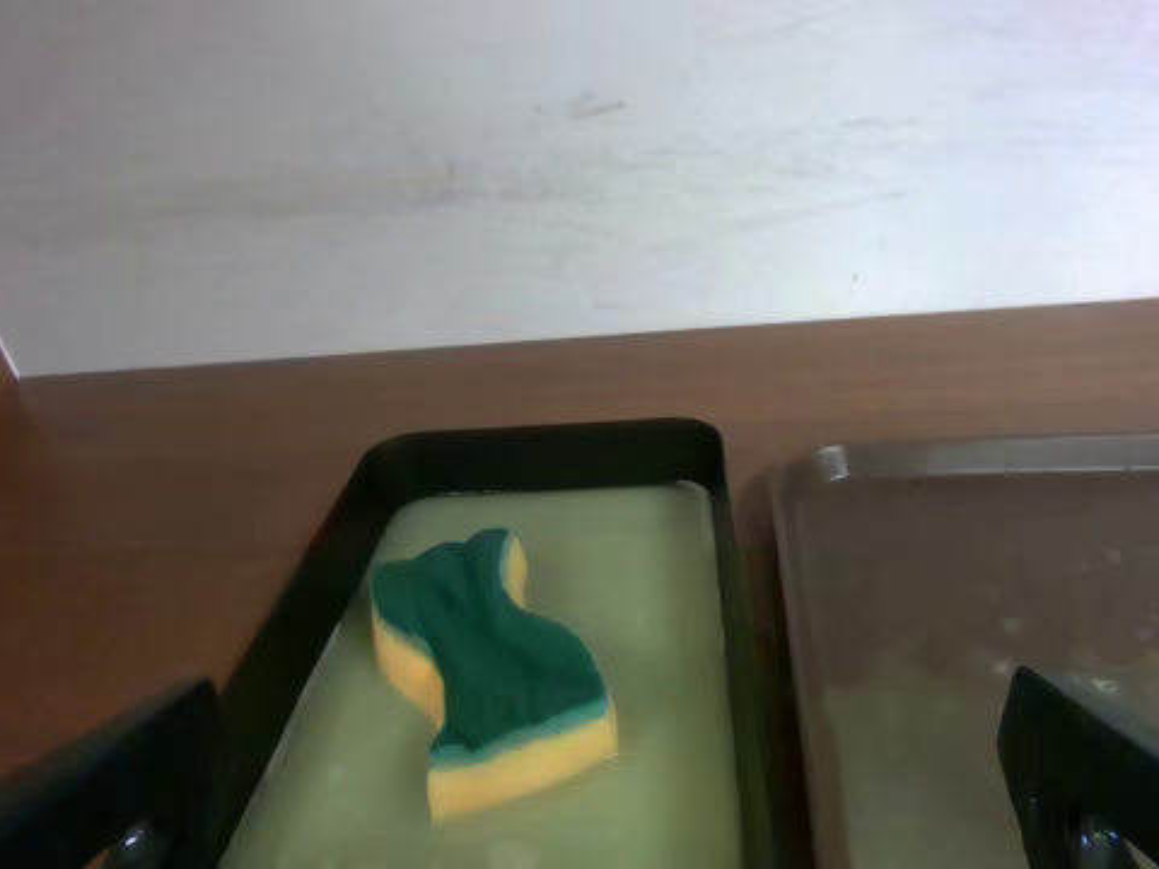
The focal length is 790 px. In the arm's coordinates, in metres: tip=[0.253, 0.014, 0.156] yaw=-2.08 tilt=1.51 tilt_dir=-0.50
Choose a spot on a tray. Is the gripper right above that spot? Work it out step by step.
Tray: pixel (1157, 566)
Going straight down, the gripper lands: below the picture
Gap right in the picture ≈ 0.224 m
Gap up in the picture ≈ 0.205 m
Picture right, in the arm's axes = (cos(yaw), sin(yaw)) = (cos(-2.08), sin(-2.08)) = (-0.487, -0.873)
Picture up, in the arm's axes = (-sin(yaw), cos(yaw)) = (0.873, -0.487)
Move = gap right × picture right + gap up × picture up = 0.224 × (-0.487, -0.873) + 0.205 × (0.873, -0.487) = (0.070, -0.295) m
Target = tip + move = (0.253, 0.014) + (0.070, -0.295) = (0.323, -0.281) m
Distance to move = √(0.070² + (-0.295)²) = 0.303 m
Lined up (within 0.02 m)? 0.303 ≥ 0.02, so no
